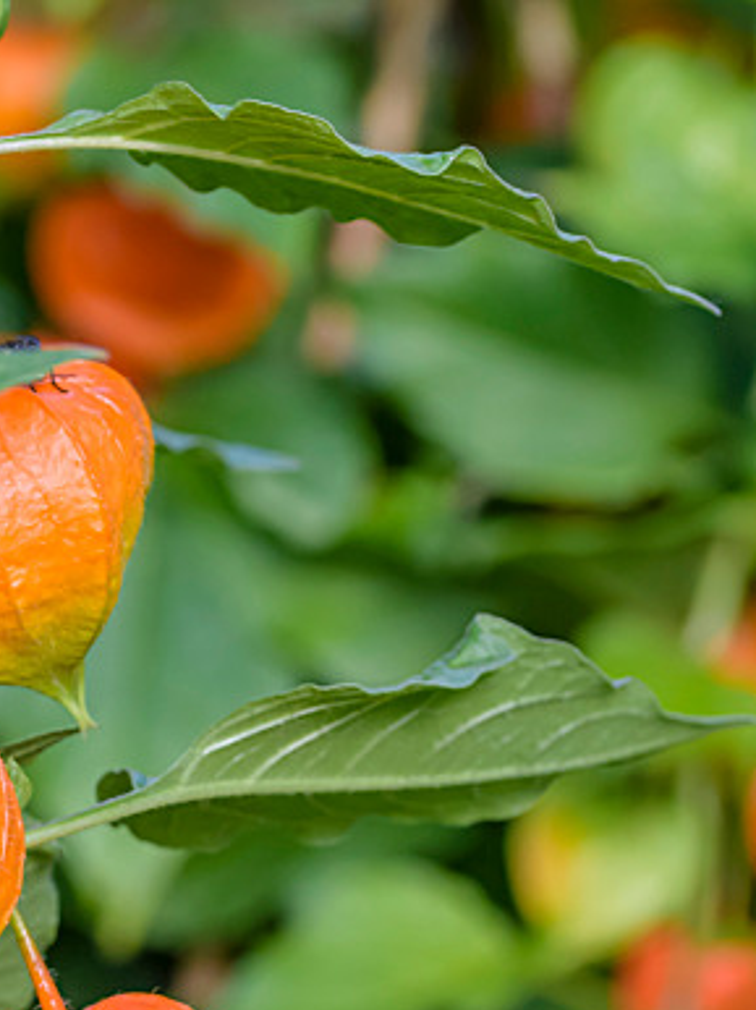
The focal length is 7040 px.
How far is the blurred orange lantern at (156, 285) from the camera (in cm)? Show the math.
Edge pixels: (32, 223), (260, 332)
True size ≈ 7.9 cm
Size in the image = sqrt((260 - 32)^2 + (332 - 223)^2) = 253 px
Distance from the camera = focal length * true size / size in the image = 7040 * 7.9 / 253 = 219.8 cm
